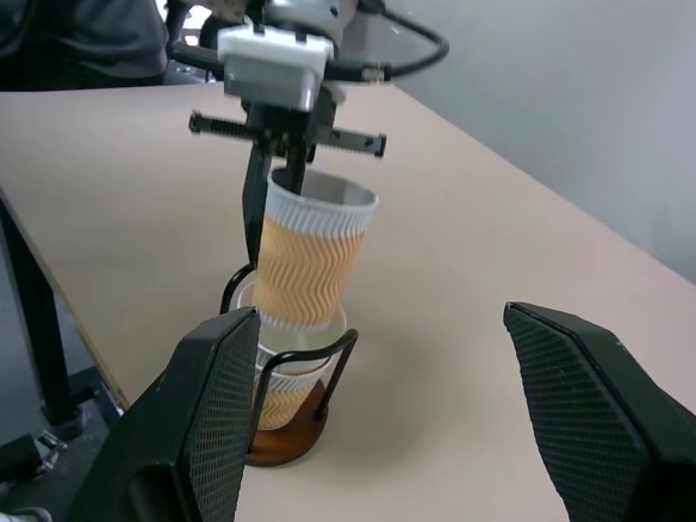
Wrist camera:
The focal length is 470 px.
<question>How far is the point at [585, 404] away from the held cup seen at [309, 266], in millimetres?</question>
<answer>About 203 mm, straight-line.</answer>
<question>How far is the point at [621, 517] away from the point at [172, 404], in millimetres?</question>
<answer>About 64 mm, straight-line.</answer>
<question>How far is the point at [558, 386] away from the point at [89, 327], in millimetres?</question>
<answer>About 404 mm, straight-line.</answer>
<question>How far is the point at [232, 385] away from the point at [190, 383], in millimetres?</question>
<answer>About 14 mm, straight-line.</answer>
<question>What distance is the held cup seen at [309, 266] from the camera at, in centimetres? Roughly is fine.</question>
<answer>The depth is 27 cm.</answer>
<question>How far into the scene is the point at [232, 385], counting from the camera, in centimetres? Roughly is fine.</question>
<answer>Roughly 8 cm.</answer>
